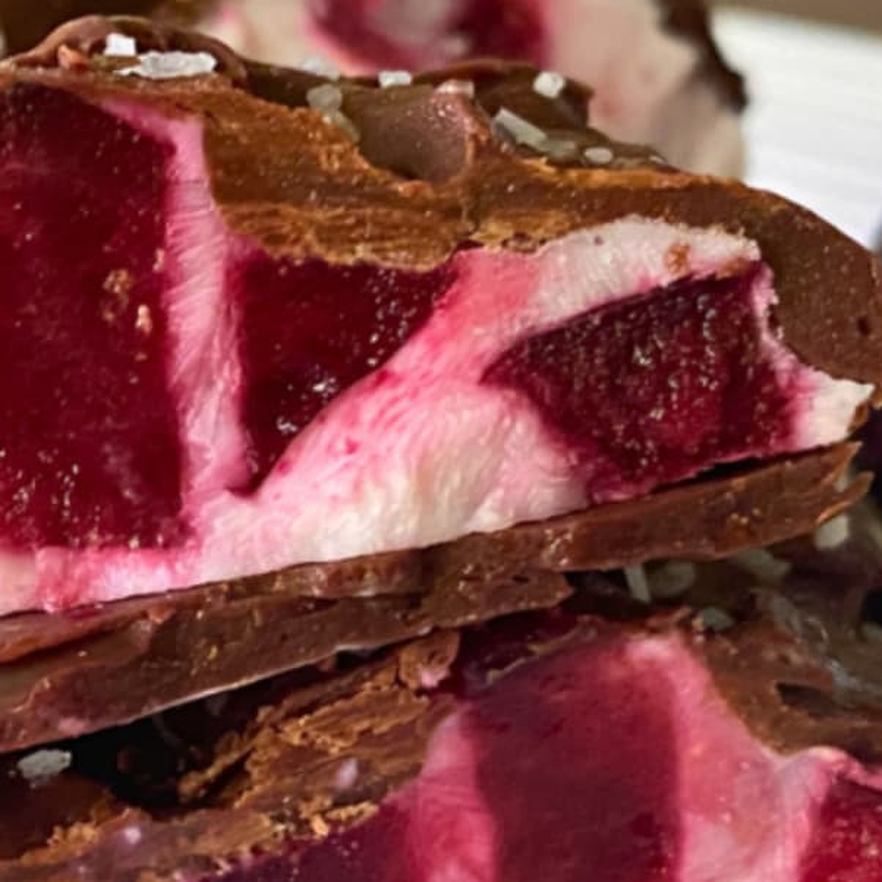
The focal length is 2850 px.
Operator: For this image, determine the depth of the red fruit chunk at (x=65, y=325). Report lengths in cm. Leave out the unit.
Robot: 11.3
